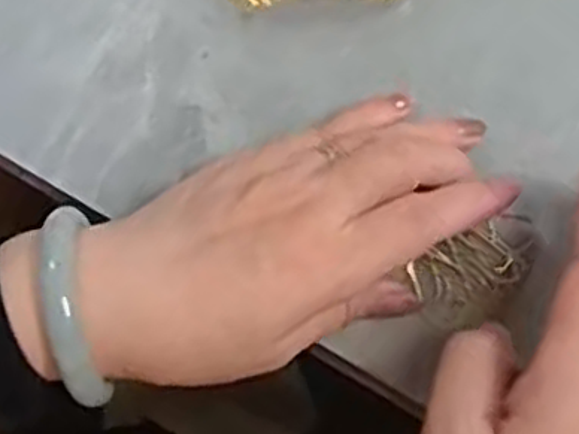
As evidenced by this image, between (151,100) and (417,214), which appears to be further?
(151,100)

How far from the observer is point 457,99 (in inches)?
14.85

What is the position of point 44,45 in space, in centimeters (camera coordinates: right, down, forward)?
(-9.8, -6.8, 38.0)

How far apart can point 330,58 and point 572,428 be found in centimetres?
16.7

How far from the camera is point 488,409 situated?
0.995 ft

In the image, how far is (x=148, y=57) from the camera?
14.88 inches

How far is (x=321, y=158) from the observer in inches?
13.44

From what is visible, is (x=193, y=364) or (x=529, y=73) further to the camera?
(x=529, y=73)

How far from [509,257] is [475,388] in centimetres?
7.7

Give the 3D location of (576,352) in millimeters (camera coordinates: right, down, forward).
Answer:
(85, 40, 293)

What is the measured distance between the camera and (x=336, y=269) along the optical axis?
32.3cm

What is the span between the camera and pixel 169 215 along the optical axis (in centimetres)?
33.7

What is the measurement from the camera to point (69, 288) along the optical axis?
1.038ft

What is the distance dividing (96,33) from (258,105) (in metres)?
0.071

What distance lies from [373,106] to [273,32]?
50mm

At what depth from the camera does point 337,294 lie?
1.073 ft

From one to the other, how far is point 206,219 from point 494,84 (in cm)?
12.9

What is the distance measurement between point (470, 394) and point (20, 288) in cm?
14.9

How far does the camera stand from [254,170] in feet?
1.111

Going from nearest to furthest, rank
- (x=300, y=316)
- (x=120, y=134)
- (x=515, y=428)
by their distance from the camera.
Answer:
(x=515, y=428), (x=300, y=316), (x=120, y=134)

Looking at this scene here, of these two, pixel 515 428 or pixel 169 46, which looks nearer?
pixel 515 428

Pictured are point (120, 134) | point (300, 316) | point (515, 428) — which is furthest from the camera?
point (120, 134)

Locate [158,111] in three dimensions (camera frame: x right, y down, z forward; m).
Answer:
(-0.051, -0.041, 0.374)
